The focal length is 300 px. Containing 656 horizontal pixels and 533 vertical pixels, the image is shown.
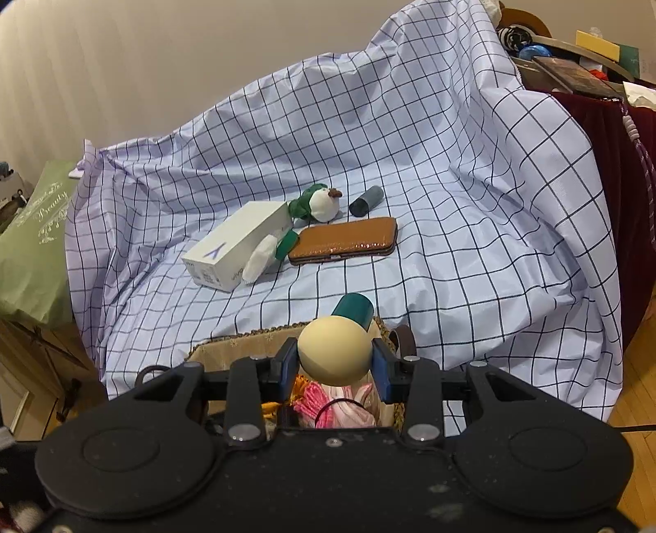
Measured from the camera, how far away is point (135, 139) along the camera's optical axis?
59.7 cm

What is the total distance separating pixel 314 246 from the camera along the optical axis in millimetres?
428

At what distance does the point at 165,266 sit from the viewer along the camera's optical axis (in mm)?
536

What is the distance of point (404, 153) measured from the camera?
0.571 meters

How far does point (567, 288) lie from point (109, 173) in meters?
0.912

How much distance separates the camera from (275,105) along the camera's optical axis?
22.23 inches

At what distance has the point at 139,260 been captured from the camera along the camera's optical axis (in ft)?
1.777

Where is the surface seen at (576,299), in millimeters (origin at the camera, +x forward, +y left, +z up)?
(273, -276, -35)

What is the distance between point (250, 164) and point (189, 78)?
0.891ft

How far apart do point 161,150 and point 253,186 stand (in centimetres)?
27.0

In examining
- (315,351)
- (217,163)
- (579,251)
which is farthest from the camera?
(217,163)

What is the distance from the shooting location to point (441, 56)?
49.7cm

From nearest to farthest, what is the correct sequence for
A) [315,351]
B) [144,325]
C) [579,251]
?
[315,351] < [579,251] < [144,325]

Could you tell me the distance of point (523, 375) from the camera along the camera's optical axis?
0.316 meters

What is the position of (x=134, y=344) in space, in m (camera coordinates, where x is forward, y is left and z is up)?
(0.397, 0.318, -0.119)

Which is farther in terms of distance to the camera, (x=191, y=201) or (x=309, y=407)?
(x=191, y=201)

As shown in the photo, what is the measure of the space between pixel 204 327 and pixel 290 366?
31.6cm

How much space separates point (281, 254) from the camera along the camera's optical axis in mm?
427

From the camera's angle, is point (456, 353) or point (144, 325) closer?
point (456, 353)

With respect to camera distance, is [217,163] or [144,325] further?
[217,163]

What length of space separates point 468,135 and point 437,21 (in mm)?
294

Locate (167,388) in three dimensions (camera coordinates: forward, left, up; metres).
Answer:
(0.075, 0.049, -0.035)

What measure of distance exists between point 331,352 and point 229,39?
70.3 centimetres
